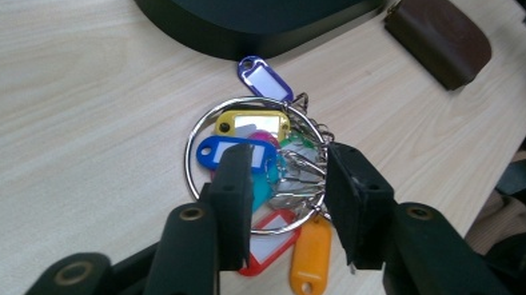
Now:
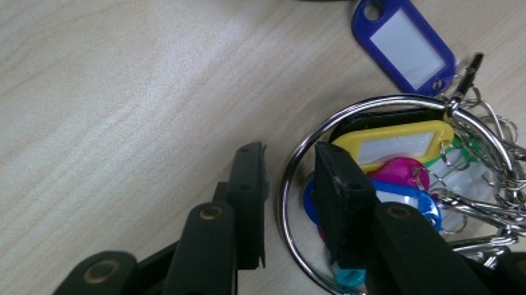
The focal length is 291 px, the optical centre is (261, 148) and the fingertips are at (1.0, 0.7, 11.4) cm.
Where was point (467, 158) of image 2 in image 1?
[306, 145]
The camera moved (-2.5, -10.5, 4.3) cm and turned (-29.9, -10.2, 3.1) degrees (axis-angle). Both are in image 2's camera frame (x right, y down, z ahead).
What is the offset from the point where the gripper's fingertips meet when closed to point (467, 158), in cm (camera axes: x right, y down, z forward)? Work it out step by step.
Same point in image 1: (306, 145)
Lens distortion: small
Without the rotation = (306, 145) rotated by (29.9, 10.2, -3.1) degrees = (370, -33)
Disparity in y = -33 - 158 = -191 px
Pixels from centre = -33 - 148 = -181 px
Depth = (focal length * move down - pixels from centre * move ahead) / disparity = (291 * (-10.5) - (-181) * 4.3) / (-191) = (-3055.5 - (-778.3)) / (-191) = -2277.2 / (-191) = 11.9 cm
Right of the camera = (x - centre x) * depth / focal length = (467 - 261) * 11.9 / 291 = 8.4 cm
Down from the camera = (y - centre y) * depth / focal length = (158 - 148) * 11.9 / 291 = 0.4 cm
Offset = (right, down, depth) - fingertips = (8.4, 0.4, 11.9) - (1.0, 0.7, 11.4) = (7.4, -0.3, 0.5) cm
Between the fingers? no
